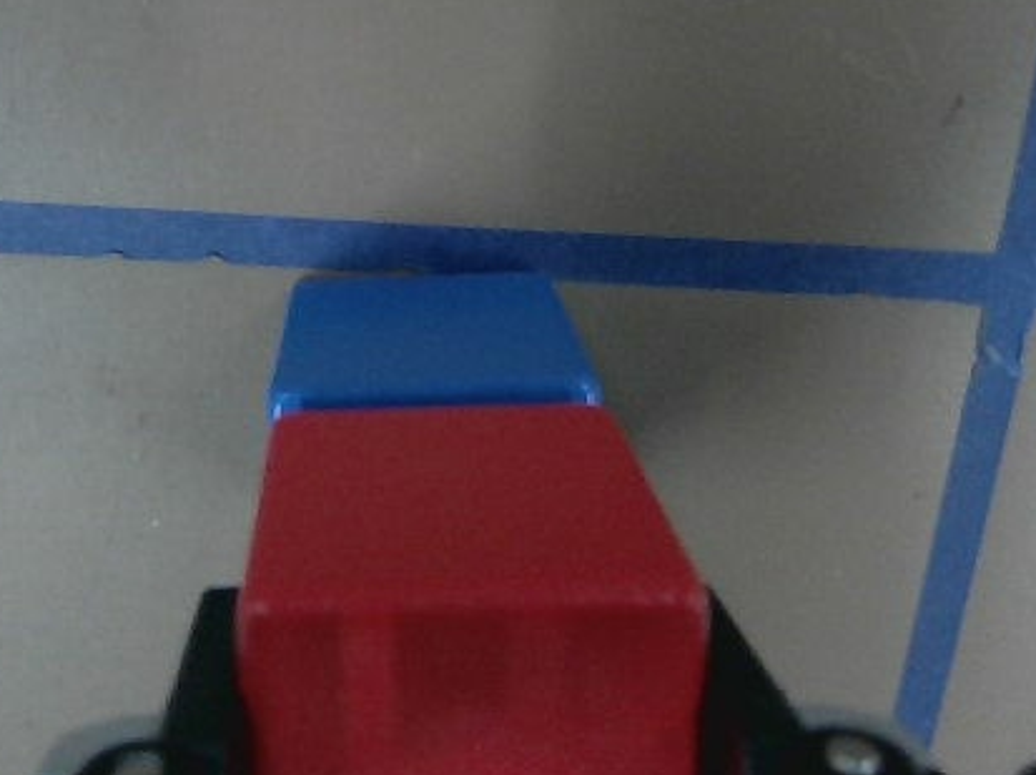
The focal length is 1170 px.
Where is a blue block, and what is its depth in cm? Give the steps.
Pixel: (460, 339)
Edge pixels: (281, 350), (576, 334)
Size in the image = sqrt((576 - 281)^2 + (350 - 334)^2) = 295 px
Physical size: about 4.8 cm
Distance from the camera = focal length * physical size / size in the image = 1170 * 4.8 / 295 = 19.0 cm
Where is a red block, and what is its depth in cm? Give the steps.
Pixel: (472, 623)
Edge pixels: (239, 618), (706, 618)
Size in the image = 706 - 239 = 467 px
Physical size: about 5.0 cm
Distance from the camera = focal length * physical size / size in the image = 1170 * 5.0 / 467 = 12.5 cm
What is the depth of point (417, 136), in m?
0.21
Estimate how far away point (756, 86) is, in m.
0.21
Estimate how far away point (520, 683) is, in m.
0.12
